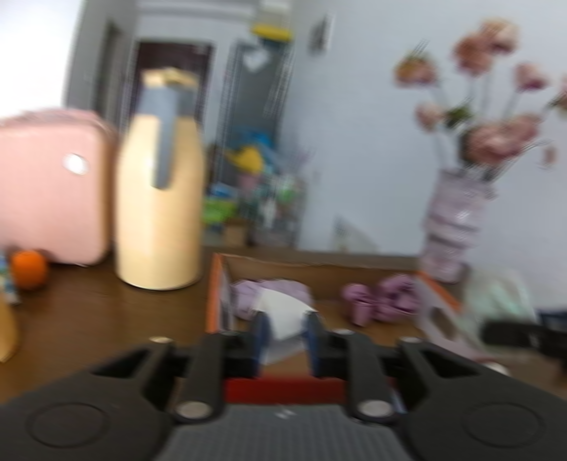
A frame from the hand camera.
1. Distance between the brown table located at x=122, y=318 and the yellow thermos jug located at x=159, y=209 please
About 15.2 cm
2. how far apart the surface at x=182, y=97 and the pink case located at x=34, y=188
About 26.7 cm
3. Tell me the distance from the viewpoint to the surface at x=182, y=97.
About 37.6 cm
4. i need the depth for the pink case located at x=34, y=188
About 35.9 cm
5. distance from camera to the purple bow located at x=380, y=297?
About 44.1 cm
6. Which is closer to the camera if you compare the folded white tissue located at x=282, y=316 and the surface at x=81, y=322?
The folded white tissue located at x=282, y=316
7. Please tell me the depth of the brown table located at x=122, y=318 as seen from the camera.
About 35.3 cm
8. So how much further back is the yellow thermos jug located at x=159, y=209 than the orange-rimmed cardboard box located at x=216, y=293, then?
About 6.5 cm
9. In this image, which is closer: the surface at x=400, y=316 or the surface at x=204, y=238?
The surface at x=400, y=316
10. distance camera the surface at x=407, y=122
About 110.3 cm
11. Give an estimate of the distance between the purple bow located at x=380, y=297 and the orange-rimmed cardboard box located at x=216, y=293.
About 24.8 cm
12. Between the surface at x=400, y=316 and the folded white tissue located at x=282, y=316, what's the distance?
About 33.7 cm
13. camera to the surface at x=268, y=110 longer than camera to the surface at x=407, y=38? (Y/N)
Y
